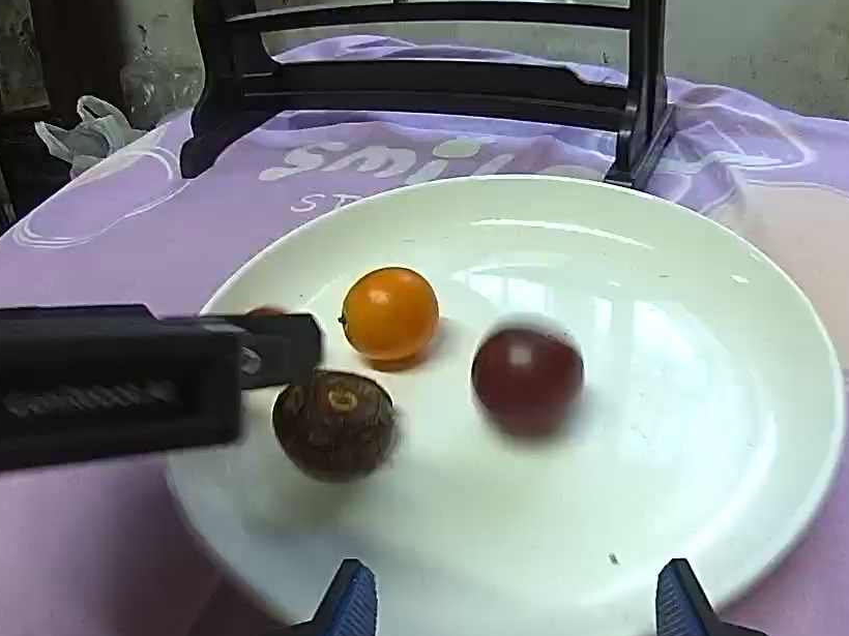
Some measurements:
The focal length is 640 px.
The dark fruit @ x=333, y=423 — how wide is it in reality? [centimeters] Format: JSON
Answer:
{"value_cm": 4.4}
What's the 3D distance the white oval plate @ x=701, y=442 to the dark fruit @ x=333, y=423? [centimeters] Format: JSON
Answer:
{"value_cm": 13.1}
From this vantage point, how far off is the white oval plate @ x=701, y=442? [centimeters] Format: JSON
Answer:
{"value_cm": 22.8}
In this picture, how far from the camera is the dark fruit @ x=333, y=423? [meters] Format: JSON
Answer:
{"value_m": 0.211}
